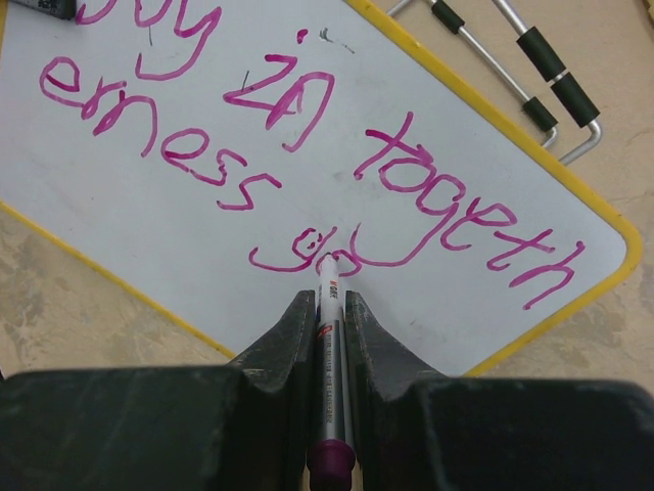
Question: Which is the more faraway one, the spot at 334,381 or the spot at 613,309?
A) the spot at 613,309
B) the spot at 334,381
Answer: A)

Question: Tell me the distance from the camera to the spot at 362,144.
A) 0.353 m
B) 0.175 m
C) 0.123 m
D) 0.248 m
Answer: B)

Question: Relative to the camera, is the spot at 3,124 nearer than the spot at 496,147?
A) No
B) Yes
Answer: A)

Question: Tell me if the spot at 562,261 is farther away than the spot at 589,329.
A) No
B) Yes
Answer: A)

Question: I'm wondering how far the spot at 496,147 is from the spot at 334,381.
A) 0.066 m
B) 0.119 m
C) 0.037 m
D) 0.214 m
Answer: B)

